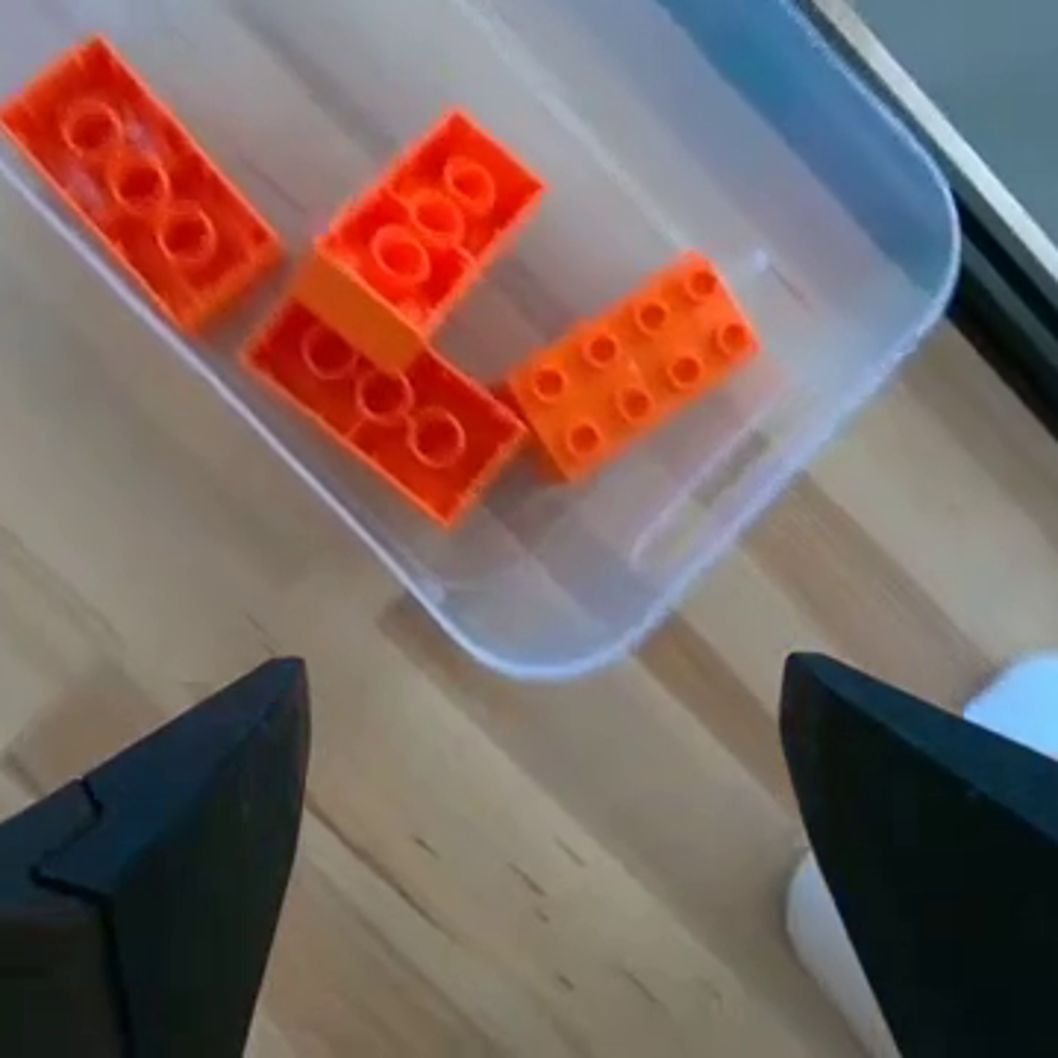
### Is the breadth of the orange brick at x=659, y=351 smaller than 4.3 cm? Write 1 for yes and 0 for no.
1

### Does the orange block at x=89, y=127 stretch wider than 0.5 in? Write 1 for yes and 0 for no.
1

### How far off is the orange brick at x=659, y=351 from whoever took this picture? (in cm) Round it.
Depth: 25 cm.

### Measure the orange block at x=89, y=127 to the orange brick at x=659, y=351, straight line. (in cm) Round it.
Somewhere around 15 cm.

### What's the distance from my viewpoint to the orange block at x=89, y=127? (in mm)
Its depth is about 224 mm.

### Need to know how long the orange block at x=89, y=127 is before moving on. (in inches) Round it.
My estimate is 3 in.

